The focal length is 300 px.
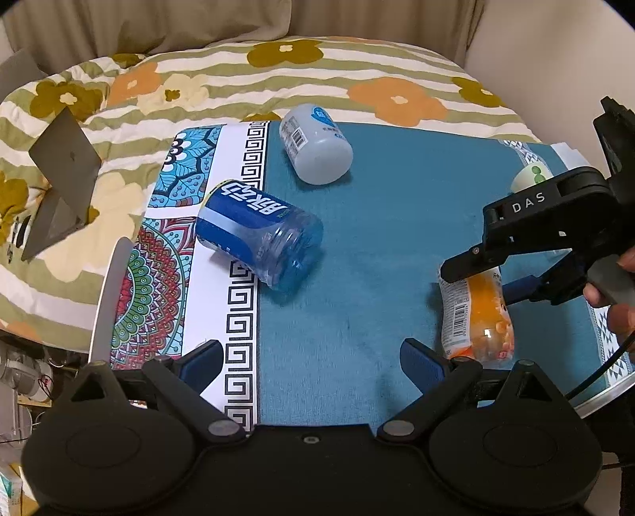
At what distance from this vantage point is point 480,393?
0.280 ft

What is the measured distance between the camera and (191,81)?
77.1 centimetres

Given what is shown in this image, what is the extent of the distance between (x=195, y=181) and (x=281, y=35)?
104.4 cm

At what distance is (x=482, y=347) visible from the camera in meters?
0.180

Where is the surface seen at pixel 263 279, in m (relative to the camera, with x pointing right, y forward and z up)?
(-0.035, 0.215, -0.003)

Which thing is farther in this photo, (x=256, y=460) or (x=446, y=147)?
(x=446, y=147)

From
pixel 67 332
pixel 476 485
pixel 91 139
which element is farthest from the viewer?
pixel 91 139

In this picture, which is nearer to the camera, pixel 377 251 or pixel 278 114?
pixel 377 251

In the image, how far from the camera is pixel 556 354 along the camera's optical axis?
22.5cm

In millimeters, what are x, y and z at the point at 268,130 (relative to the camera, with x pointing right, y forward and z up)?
(-57, 351, 189)

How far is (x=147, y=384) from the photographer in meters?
0.082

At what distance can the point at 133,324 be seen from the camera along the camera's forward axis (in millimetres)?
220

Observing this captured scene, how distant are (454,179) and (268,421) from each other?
0.334m

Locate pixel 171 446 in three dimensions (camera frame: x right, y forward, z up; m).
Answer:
(-0.030, 0.050, -0.036)

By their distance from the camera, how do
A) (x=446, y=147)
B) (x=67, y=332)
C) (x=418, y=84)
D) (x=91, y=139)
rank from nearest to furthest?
(x=446, y=147), (x=67, y=332), (x=91, y=139), (x=418, y=84)

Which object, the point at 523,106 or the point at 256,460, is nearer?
the point at 256,460

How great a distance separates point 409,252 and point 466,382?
208 millimetres

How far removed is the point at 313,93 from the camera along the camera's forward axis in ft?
2.347

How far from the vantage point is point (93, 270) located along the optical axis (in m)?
0.470

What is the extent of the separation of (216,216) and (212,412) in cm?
17.3

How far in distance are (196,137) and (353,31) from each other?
48.57 inches

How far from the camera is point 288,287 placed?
24.1 centimetres

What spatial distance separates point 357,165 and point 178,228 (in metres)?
0.209
